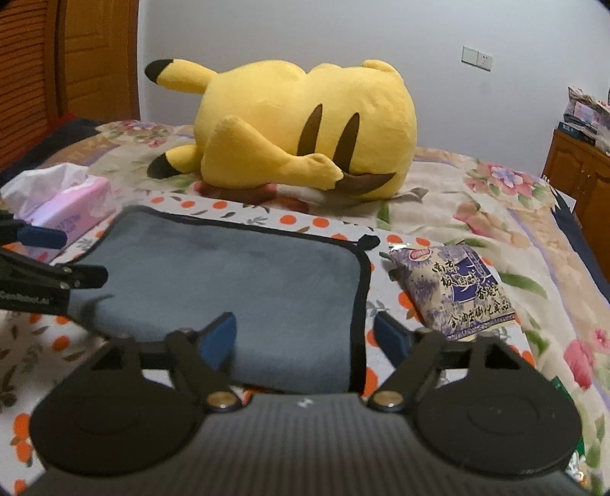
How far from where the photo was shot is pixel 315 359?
0.176 metres

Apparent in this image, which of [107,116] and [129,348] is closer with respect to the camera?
[129,348]

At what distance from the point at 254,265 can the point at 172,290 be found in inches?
3.28

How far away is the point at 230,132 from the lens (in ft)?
1.093

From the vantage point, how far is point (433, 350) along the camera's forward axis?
7.9 centimetres

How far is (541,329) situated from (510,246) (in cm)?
19.2

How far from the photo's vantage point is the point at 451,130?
4.147ft

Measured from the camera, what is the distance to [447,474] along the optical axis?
1.25 inches

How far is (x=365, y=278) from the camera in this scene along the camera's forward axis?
0.867ft

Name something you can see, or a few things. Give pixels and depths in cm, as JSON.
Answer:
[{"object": "purple snack bag", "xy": [454, 290], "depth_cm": 23.4}]

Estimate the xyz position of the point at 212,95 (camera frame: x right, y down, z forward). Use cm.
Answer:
(-15.5, -26.0, 40.0)

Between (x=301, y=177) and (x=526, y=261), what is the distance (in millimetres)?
386

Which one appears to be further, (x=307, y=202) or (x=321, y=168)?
(x=307, y=202)

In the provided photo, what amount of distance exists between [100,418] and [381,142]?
41.8 centimetres

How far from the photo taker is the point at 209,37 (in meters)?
1.189

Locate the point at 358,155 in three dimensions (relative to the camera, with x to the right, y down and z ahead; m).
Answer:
(0.075, -0.140, 0.390)

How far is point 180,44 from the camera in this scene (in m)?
1.222

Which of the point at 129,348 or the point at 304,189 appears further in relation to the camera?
the point at 304,189
